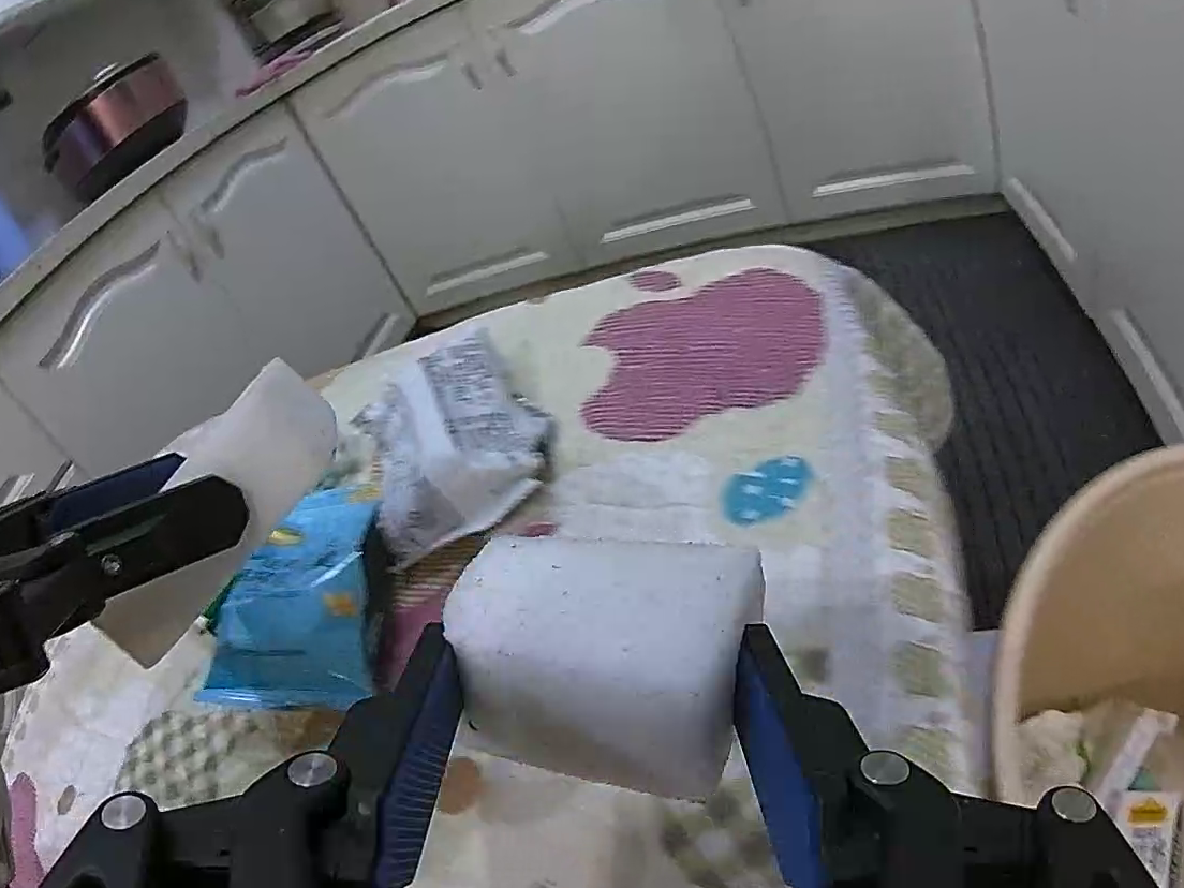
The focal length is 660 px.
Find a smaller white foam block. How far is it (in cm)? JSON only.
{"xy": [598, 654], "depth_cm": 10.4}
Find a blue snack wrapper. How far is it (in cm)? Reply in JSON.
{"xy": [300, 616], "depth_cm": 23.1}
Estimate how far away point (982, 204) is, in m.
1.098
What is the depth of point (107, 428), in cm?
79.6
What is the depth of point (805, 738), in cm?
8.1
